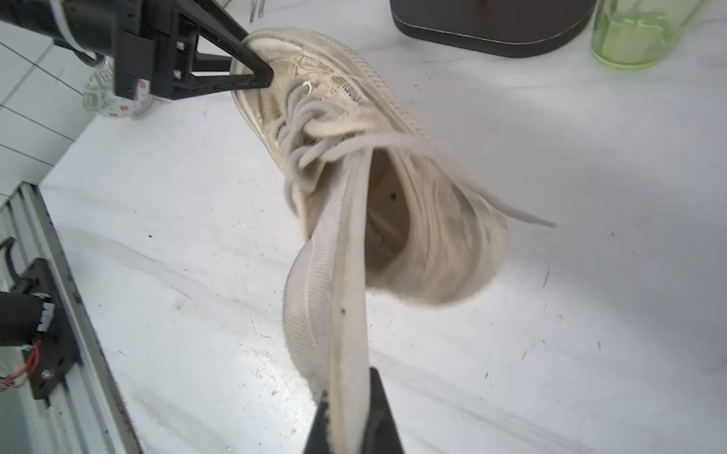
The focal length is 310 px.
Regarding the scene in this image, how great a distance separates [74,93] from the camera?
0.537 metres

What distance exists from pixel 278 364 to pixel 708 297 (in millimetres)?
340

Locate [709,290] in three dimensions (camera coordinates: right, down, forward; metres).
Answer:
(0.241, 0.041, 0.230)

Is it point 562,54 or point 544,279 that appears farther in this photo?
point 562,54

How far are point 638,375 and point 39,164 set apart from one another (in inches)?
34.63

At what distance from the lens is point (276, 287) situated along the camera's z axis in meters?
0.332

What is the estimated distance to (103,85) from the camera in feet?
1.537

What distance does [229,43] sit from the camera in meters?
0.220

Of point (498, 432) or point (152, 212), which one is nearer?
point (498, 432)

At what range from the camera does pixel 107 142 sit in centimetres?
51.2

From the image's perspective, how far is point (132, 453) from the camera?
0.328 m

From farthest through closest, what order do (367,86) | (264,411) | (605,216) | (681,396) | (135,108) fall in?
(135,108) > (264,411) > (605,216) > (681,396) > (367,86)

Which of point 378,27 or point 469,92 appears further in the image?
point 378,27

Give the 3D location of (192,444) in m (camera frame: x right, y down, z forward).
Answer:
(-0.166, 0.196, 0.308)

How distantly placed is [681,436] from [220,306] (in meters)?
0.387

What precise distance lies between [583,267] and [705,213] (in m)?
0.092

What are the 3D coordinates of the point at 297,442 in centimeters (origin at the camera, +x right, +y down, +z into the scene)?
(-5.9, 17.4, 28.0)

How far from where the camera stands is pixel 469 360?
26.0cm

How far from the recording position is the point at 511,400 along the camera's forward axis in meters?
0.244

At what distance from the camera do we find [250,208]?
37.5 cm

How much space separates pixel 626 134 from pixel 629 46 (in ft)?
0.225

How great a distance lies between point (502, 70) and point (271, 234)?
0.988 feet

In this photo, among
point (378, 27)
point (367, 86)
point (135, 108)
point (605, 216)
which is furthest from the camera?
point (135, 108)
